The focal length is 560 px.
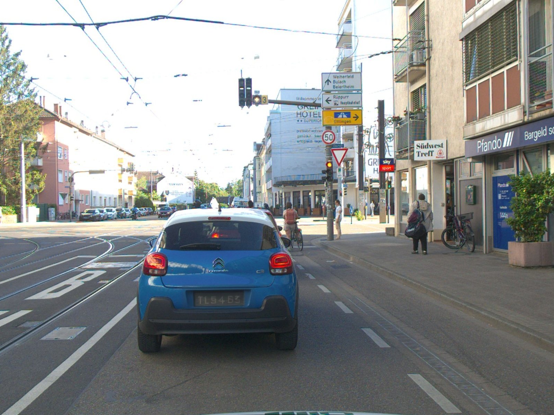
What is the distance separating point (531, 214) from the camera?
1135cm

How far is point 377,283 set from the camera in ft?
36.2

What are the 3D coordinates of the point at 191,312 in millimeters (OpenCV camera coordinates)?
(-824, 971, 5421)

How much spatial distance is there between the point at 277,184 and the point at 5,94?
32.8 meters

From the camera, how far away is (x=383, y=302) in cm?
910

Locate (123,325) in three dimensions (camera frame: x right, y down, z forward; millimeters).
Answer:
(-1981, 1459, 7232)

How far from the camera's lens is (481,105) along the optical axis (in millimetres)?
13856

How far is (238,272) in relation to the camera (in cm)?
551

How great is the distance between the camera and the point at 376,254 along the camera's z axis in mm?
15662

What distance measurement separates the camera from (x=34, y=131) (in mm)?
58637

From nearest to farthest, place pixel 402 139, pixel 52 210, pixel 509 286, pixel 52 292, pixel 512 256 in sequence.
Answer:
pixel 509 286
pixel 52 292
pixel 512 256
pixel 402 139
pixel 52 210

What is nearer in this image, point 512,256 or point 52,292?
point 52,292

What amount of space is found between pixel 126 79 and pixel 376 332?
541 inches

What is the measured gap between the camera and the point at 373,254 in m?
15.8

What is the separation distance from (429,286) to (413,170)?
11900 mm

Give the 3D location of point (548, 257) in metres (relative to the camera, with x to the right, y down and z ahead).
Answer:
(5.52, 0.96, 11.33)

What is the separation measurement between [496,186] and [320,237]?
492 inches

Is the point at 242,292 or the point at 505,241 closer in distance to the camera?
the point at 242,292

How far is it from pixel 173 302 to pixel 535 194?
874 centimetres

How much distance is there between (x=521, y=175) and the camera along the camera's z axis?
11842 millimetres

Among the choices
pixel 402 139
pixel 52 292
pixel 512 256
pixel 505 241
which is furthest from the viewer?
pixel 402 139

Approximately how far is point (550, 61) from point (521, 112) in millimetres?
1214

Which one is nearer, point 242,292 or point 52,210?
point 242,292
